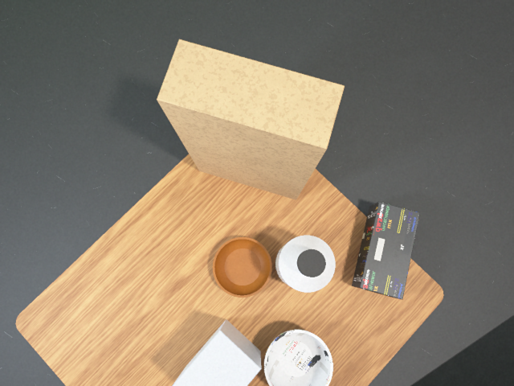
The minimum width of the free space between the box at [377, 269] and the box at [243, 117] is 0.10m.
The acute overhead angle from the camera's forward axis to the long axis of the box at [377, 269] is 15°.
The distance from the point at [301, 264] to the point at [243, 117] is 0.18m.
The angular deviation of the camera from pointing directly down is 10°.
